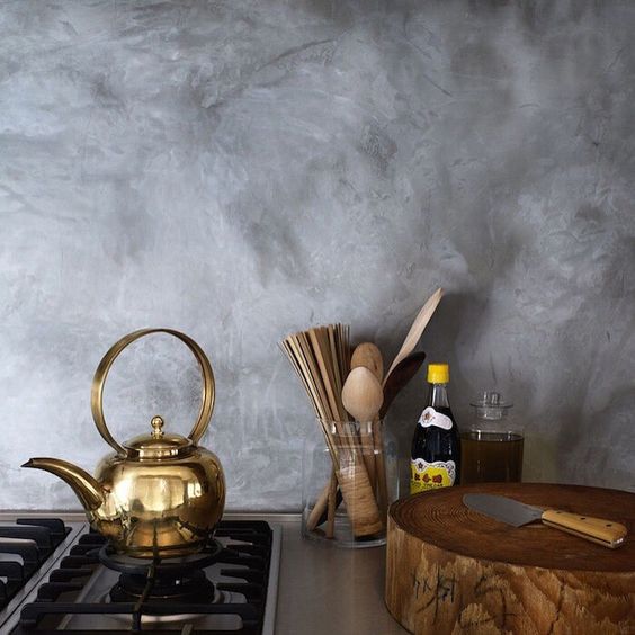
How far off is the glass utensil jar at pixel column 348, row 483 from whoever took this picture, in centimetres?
It's about 186.9 cm away.
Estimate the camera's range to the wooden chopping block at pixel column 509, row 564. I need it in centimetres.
The wooden chopping block at pixel column 509, row 564 sits about 151.6 cm away.
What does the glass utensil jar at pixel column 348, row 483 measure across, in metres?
0.134 m or so.
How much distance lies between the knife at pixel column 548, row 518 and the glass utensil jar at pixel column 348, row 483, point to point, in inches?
Estimated: 12.8 in.
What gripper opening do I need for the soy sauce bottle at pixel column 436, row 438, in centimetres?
I'd say 6.6 cm.
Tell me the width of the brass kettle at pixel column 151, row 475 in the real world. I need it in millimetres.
251 mm, roughly.
